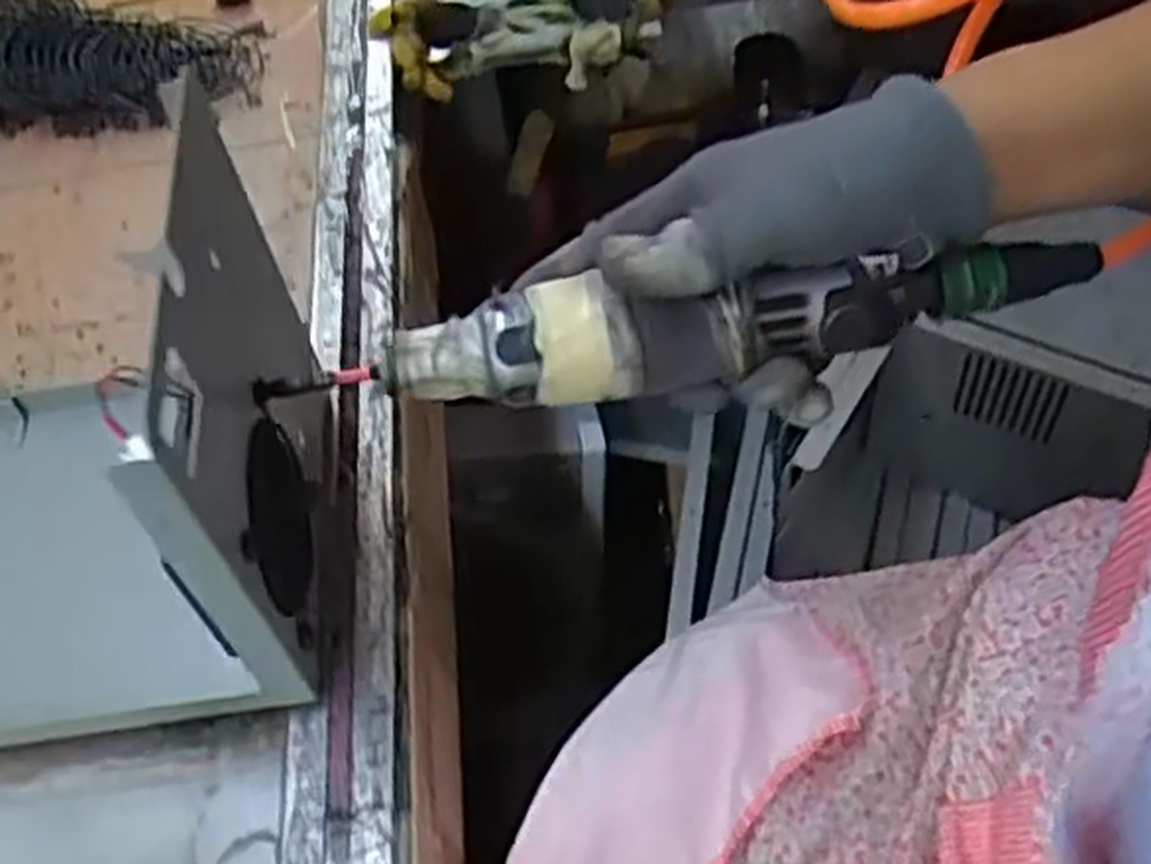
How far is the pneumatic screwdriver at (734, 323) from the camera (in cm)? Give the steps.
Edges: (251, 387), (1102, 265)
Actual span across the line of sight: about 28.9 cm
Span in pixels = sqrt((1102 - 251)^2 + (387 - 265)^2) = 860 px
Focal length: about 1160 px
Distance = focal length * actual span / span in pixels = 1160 * 28.9 / 860 = 39.0 cm
